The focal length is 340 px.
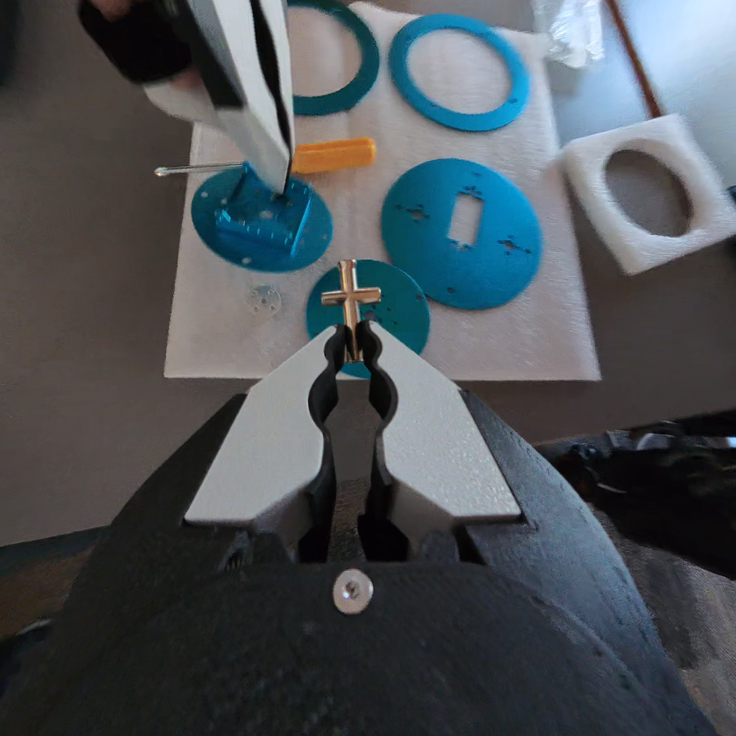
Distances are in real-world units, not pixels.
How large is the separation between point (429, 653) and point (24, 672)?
752mm

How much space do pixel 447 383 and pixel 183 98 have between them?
0.17 meters

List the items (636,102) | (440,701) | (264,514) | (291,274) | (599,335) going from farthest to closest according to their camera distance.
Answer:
(636,102), (599,335), (291,274), (264,514), (440,701)

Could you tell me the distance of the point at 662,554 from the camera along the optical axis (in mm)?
974

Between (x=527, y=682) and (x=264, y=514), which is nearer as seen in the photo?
(x=527, y=682)

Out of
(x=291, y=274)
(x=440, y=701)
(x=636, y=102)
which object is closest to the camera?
(x=440, y=701)

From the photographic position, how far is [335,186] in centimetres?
23.3

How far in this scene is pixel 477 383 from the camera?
225mm

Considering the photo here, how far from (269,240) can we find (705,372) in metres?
0.32

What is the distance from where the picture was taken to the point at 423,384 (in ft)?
0.33

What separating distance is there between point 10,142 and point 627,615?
0.36m

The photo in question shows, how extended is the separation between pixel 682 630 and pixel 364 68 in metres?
1.41

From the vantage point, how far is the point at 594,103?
0.29 m

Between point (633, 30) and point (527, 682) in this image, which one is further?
point (633, 30)

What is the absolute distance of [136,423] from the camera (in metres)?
0.19

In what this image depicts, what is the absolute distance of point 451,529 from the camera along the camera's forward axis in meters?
0.07

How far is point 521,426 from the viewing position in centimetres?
22.6

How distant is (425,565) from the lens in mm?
55

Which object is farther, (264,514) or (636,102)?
(636,102)

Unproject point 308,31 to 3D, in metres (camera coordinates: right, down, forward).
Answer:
(-0.047, -0.264, 0.253)

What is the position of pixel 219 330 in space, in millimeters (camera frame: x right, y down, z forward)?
(-90, -23, 201)

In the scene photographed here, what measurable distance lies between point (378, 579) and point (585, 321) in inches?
10.10

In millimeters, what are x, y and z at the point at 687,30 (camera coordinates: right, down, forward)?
(318, -338, 336)
